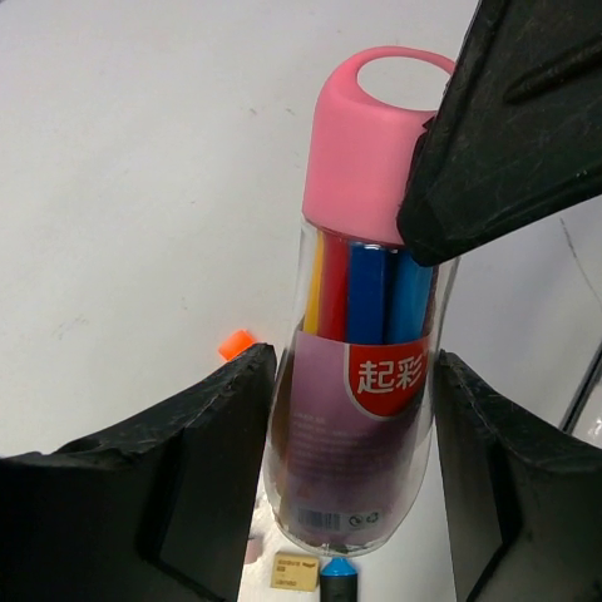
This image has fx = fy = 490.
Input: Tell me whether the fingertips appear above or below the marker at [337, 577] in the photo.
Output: Above
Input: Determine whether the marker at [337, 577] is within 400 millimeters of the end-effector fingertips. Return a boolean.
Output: True
